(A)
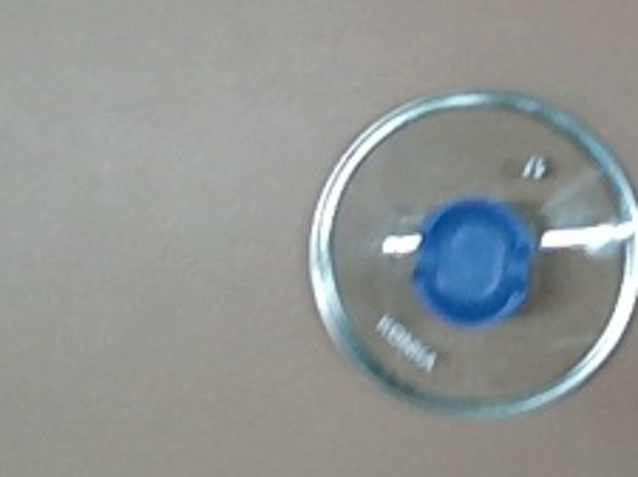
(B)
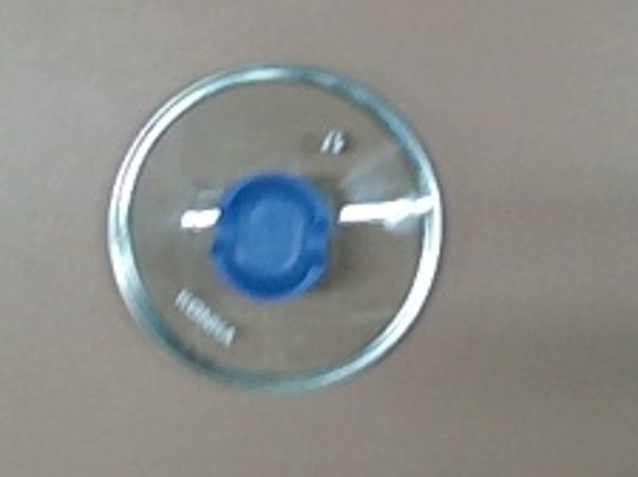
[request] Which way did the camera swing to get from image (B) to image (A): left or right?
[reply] left
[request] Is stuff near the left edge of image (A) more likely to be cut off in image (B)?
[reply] yes
